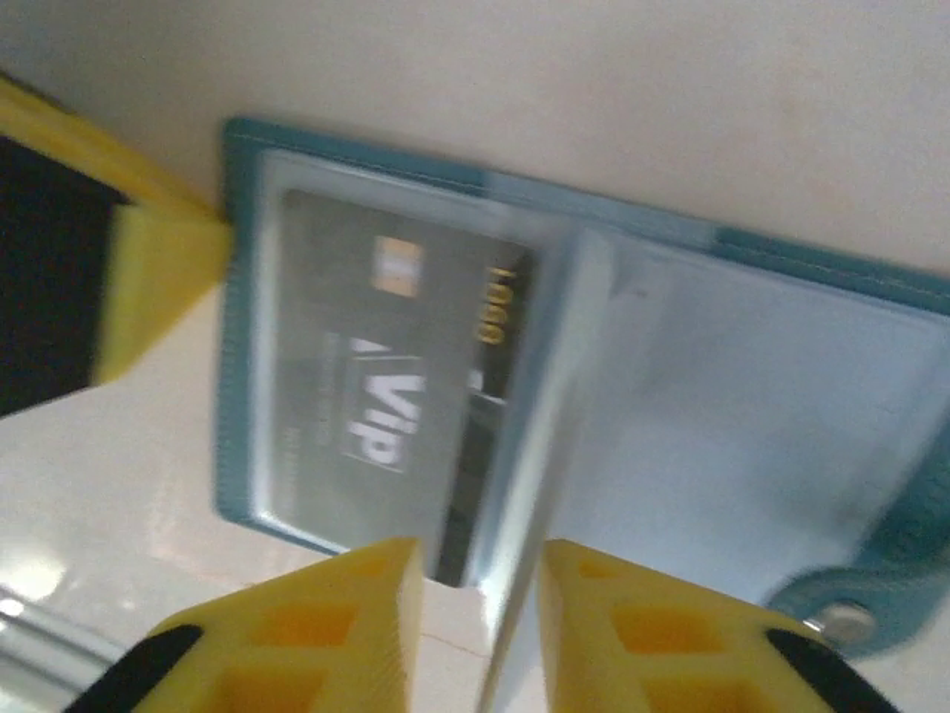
> After applying np.flipud to the image, which would appear higher, the snap stud seen at (849,617) or the dark credit card seen at (386,416)?
The snap stud.
> If the dark credit card seen at (386,416) should be pushed away from the snap stud seen at (849,617), do the fingers go on its right or left side in the camera image?
Right.
